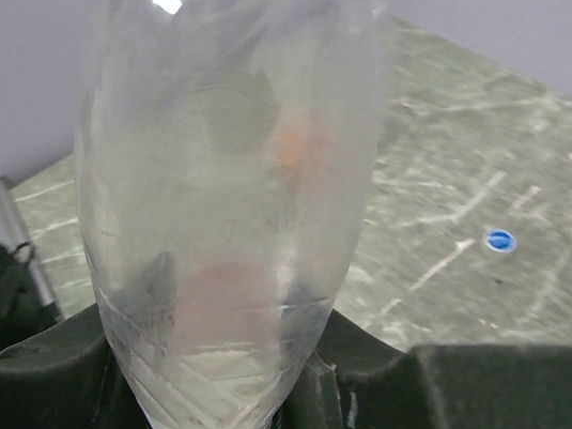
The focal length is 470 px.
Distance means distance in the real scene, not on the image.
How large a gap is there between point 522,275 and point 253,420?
1.646ft

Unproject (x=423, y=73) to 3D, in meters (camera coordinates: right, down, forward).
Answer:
(0.209, -0.217, 0.732)

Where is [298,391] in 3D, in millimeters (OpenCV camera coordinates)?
(2, 28, 74)

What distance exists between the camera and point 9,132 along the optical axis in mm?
664

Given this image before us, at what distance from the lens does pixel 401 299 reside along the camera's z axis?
1.682 feet

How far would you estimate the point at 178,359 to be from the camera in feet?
0.245

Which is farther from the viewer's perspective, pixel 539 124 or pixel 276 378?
pixel 539 124

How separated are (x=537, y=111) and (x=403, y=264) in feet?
1.003

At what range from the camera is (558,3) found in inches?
24.06

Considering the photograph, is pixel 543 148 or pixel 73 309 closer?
pixel 73 309

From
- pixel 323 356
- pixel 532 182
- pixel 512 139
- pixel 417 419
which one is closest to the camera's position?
pixel 417 419

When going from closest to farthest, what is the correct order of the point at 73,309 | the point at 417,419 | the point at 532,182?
the point at 417,419 < the point at 73,309 < the point at 532,182

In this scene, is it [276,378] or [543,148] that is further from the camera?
[543,148]

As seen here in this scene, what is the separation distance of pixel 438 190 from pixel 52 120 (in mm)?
579

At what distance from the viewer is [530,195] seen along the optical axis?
22.67 inches

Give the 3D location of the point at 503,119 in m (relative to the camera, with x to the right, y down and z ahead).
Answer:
(0.291, -0.129, 0.655)

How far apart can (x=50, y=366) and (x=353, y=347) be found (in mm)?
47

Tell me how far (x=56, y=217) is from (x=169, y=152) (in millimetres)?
642

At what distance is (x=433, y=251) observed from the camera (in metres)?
0.543

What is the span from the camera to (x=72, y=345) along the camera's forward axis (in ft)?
0.245

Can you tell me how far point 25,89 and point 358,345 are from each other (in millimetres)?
719

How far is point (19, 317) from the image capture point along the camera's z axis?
18.50 inches

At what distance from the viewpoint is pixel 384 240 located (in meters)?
0.560
